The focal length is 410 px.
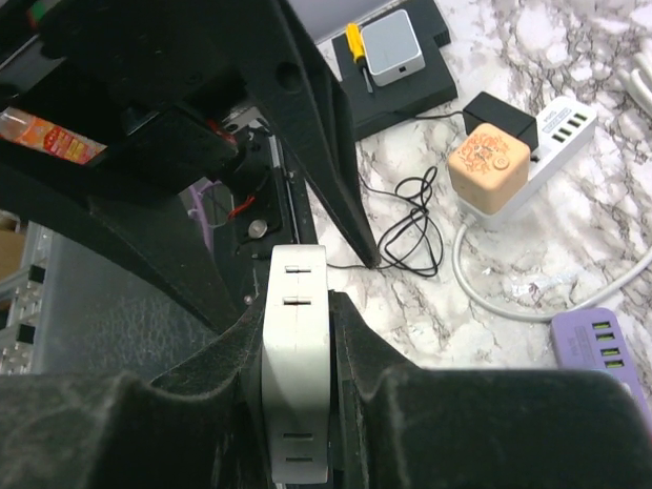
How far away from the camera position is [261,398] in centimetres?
7.8

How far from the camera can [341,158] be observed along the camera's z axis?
17.5 cm

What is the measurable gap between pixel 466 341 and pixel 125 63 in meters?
0.376

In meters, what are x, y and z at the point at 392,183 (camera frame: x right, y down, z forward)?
(0.084, -0.077, 0.519)

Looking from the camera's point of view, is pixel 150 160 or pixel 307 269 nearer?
pixel 307 269

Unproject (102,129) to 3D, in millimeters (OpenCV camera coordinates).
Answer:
(-86, -44, 157)

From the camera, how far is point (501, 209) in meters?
0.413

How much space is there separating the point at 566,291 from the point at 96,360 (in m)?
0.627

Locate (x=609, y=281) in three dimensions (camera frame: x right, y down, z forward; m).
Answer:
(0.261, 0.034, 0.375)

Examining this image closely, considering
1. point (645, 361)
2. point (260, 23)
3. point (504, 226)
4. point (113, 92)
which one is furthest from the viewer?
point (504, 226)

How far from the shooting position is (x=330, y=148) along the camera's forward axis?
6.14 inches

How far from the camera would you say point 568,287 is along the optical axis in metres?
0.387

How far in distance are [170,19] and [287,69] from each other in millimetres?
37

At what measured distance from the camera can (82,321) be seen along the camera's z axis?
66.1 cm

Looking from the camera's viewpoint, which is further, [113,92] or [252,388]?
[113,92]

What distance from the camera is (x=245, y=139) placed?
21.88 inches

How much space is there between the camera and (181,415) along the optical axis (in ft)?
0.145

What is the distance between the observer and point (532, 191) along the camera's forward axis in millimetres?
433

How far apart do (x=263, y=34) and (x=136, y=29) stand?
0.038m

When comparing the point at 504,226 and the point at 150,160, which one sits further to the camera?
the point at 504,226

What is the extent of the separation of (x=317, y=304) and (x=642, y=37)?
56.1 centimetres

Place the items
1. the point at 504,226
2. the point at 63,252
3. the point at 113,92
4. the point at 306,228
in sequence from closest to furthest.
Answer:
the point at 113,92 → the point at 504,226 → the point at 306,228 → the point at 63,252

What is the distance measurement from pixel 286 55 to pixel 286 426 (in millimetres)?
101
